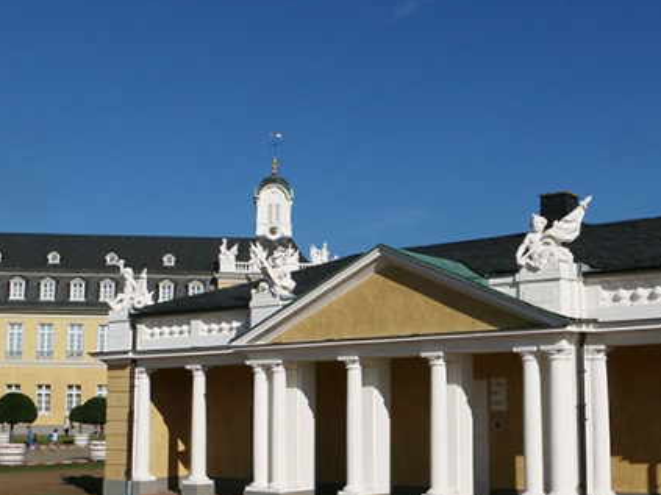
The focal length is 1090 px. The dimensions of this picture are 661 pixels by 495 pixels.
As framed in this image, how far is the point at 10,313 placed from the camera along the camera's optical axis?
75065mm

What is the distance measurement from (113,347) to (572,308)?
12.8 meters

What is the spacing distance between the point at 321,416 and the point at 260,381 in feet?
8.10

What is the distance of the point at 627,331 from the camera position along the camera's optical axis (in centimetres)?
1784

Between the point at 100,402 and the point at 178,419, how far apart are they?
3465 cm

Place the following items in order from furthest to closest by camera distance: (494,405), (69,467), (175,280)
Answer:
(175,280) > (69,467) > (494,405)

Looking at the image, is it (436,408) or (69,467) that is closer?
(436,408)

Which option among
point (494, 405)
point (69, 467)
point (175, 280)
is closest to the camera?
point (494, 405)

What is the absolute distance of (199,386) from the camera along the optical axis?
82.1 ft

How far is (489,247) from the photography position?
23.5 metres

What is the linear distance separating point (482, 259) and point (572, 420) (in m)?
5.26

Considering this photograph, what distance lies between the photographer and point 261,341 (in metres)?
23.0

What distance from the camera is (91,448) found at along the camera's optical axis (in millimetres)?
42228

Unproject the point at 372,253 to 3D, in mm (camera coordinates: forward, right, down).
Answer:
(20892, 813, 122)

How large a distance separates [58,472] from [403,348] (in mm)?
19642

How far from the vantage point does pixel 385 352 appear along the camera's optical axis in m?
20.7

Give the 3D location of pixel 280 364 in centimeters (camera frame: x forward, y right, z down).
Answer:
(2258, -101, 241)

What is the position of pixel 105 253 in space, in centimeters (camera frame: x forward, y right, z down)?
(7882, -1574, 45)

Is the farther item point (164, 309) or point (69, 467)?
point (69, 467)

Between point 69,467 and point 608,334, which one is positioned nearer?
point 608,334

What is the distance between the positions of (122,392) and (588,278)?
12818 mm

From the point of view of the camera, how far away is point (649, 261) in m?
18.1

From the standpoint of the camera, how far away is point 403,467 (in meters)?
22.8
